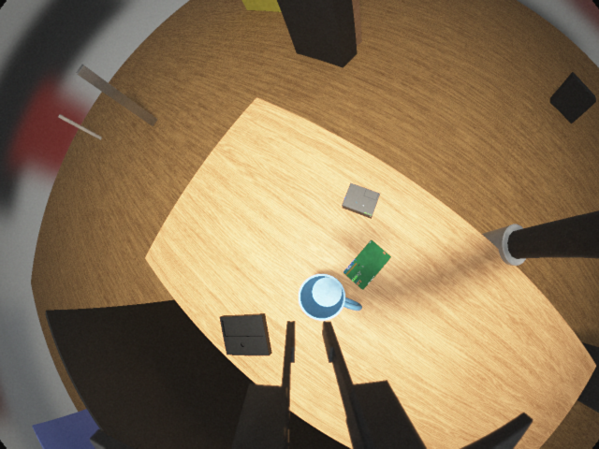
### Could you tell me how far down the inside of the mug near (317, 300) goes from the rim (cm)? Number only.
7.5

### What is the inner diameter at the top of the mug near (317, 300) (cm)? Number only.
7.2

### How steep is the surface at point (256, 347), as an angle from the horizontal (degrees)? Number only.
0

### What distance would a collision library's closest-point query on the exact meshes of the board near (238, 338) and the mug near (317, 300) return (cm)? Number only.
10.7

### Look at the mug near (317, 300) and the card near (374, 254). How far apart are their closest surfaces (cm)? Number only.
1.7

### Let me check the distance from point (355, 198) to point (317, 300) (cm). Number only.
21.2

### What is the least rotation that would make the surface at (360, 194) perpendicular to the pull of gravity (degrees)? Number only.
0

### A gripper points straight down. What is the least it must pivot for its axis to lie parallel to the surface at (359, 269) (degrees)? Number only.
90

